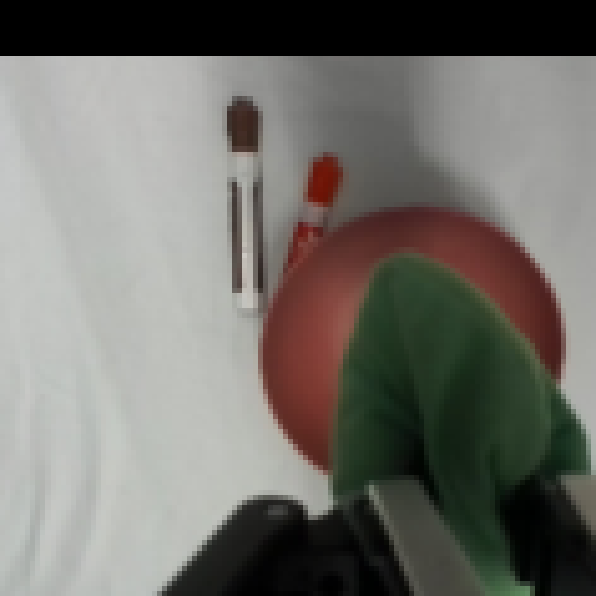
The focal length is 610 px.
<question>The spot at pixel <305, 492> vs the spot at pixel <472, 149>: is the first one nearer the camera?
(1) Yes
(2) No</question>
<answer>(2) No</answer>
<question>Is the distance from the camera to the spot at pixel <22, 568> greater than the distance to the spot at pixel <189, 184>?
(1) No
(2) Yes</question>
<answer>(2) Yes</answer>
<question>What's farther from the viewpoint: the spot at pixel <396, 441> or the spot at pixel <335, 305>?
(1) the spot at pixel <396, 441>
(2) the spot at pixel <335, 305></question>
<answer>(2) the spot at pixel <335, 305></answer>
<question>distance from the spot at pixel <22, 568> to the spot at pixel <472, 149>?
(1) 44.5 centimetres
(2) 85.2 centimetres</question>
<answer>(1) 44.5 centimetres</answer>
